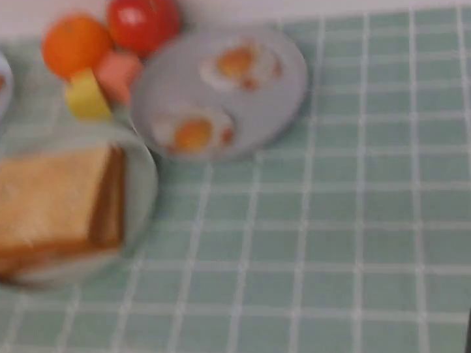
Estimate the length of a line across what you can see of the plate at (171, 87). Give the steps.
Physical size ≈ 18.0 cm
Opposite edges: (132, 97), (306, 90)
Apparent size = √((306 − 132)² + (97 − 90)²) = 174 px
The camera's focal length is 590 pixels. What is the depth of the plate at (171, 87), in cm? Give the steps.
Depth = focal length × physical size / apparent size = 590 × 18.0 / 174 = 61.0 cm
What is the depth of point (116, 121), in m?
0.622
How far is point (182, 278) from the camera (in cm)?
49.9
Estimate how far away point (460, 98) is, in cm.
55.5
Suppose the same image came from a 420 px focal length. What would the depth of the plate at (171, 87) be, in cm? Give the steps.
Depth = focal length × physical size / apparent size = 420 × 18.0 / 174 = 43.4 cm
